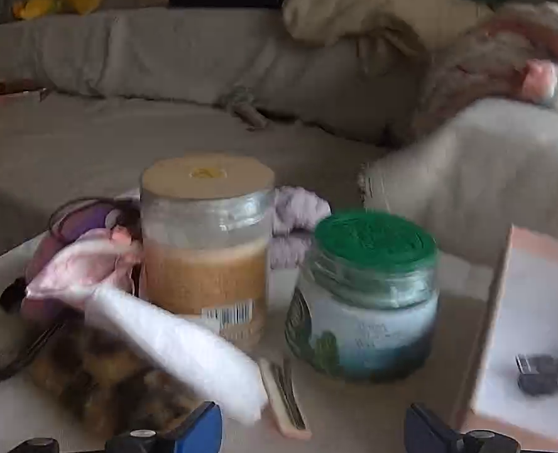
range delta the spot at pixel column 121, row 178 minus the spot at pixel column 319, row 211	36.2 cm
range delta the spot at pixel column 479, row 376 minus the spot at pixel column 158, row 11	-103.9 cm
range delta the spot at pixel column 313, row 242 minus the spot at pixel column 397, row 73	-69.2 cm
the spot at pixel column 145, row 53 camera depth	125.4 cm
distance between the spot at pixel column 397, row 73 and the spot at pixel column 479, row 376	87.3 cm
